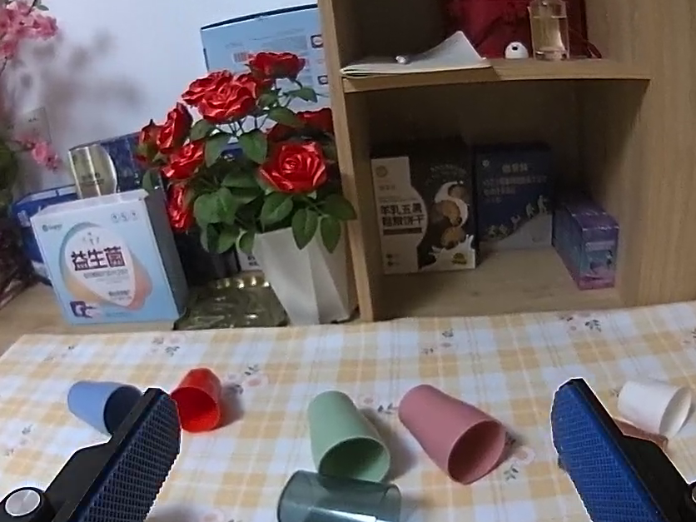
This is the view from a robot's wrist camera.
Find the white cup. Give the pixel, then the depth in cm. <653, 405>, 45.1 centimetres
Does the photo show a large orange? no
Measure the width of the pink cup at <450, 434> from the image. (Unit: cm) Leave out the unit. 6.6
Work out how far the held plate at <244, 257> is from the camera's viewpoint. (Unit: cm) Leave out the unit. held plate not visible
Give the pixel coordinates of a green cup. <346, 436>
